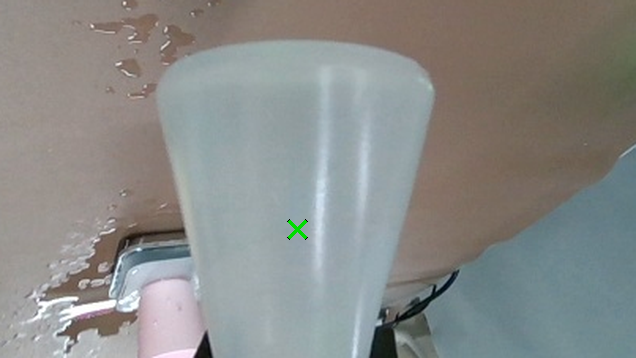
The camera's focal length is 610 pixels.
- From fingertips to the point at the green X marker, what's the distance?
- The fingertips are 2.4 in from the point at the green X marker.
